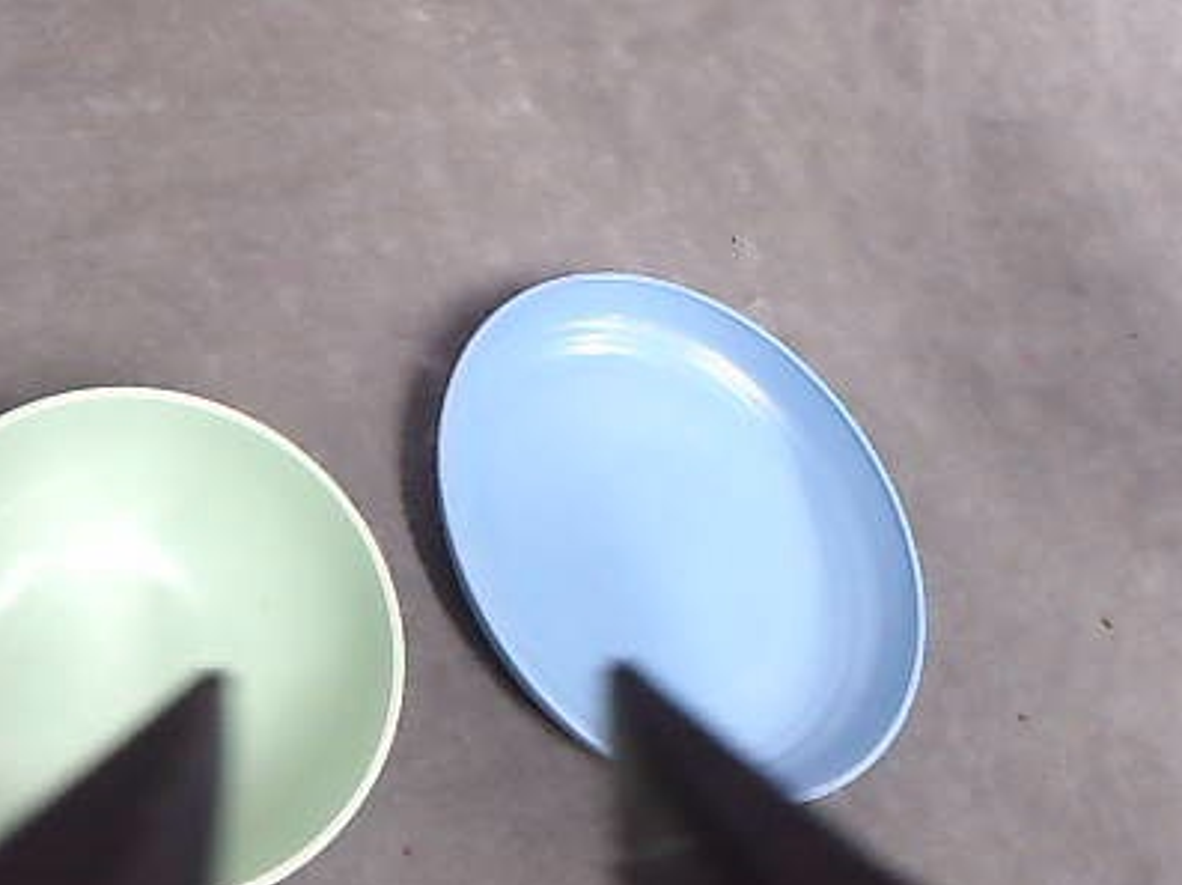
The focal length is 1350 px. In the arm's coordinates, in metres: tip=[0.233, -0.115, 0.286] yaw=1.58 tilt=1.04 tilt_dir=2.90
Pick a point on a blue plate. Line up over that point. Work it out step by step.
Blue plate: pixel (668, 499)
Where the gripper would land: below the image
Gap right in the image ≈ 0.202 m
Gap up in the image ≈ 0.210 m
Image right, in the arm's axes = (cos(yaw), sin(yaw)) = (cos(1.58), sin(1.58)) = (-0.009, 1.000)
Image up, in the arm's axes = (-sin(yaw), cos(yaw)) = (-1.000, -0.009)
Move = gap right · image right + gap up · image up = 0.202 · (-0.009, 1.000) + 0.210 · (-1.000, -0.009) = (-0.212, 0.200) m
New position = tip + move = (0.233, -0.115) + (-0.212, 0.200) = (0.021, 0.085) m
Length of the move = √((-0.212)² + 0.200²) = 0.291 m
Lined up to begin with (within 0.02 m)? 0.291 ≥ 0.02, so no
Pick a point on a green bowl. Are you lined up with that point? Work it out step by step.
Green bowl: pixel (117, 543)
Where the gripper would land: below the image
Gap right in the image ≈ 0.005 m
Gap up in the image ≈ 0.149 m
Image right, in the arm's axes = (cos(yaw), sin(yaw)) = (cos(1.58), sin(1.58)) = (-0.009, 1.000)
Image up, in the arm's axes = (-sin(yaw), cos(yaw)) = (-1.000, -0.009)
Move = gap right · image right + gap up · image up = 0.005 · (-0.009, 1.000) + 0.149 · (-1.000, -0.009) = (-0.149, 0.004) m
New position = tip + move = (0.233, -0.115) + (-0.149, 0.004) = (0.084, -0.111) m
Length of the move = √((-0.149)² + 0.004²) = 0.149 m
Lined up (within 0.02 m)? 0.149 ≥ 0.02, so no
